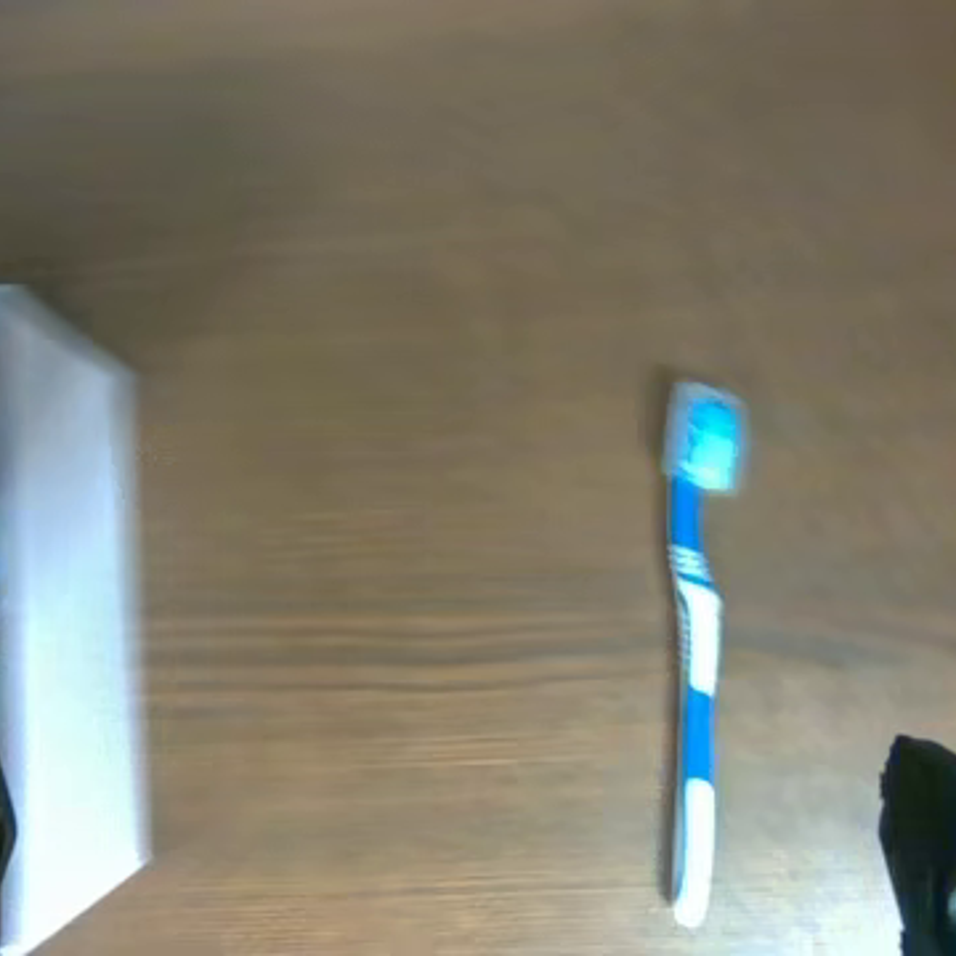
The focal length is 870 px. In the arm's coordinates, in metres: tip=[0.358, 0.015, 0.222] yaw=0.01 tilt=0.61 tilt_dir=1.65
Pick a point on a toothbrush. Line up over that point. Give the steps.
Toothbrush: at (707, 412)
Where the gripper would land: (457, 681)
Offset right in the picture ≈ 0.094 m
Offset up in the picture ≈ 0.100 m
Picture right, in the arm's axes = (cos(yaw), sin(yaw)) = (cos(0.01), sin(0.01)) = (1.000, 0.010)
Picture up, in the arm's axes = (-sin(yaw), cos(yaw)) = (-0.010, 1.000)
Move = offset right × picture right + offset up × picture up = 0.094 × (1.000, 0.010) + 0.100 × (-0.010, 1.000) = (0.093, 0.101) m
Target = tip + move = (0.358, 0.015) + (0.093, 0.101) = (0.451, 0.116) m
Distance to move = √(0.093² + 0.101²) = 0.137 m
Lined up already (within 0.02 m)? 0.137 ≥ 0.02, so no
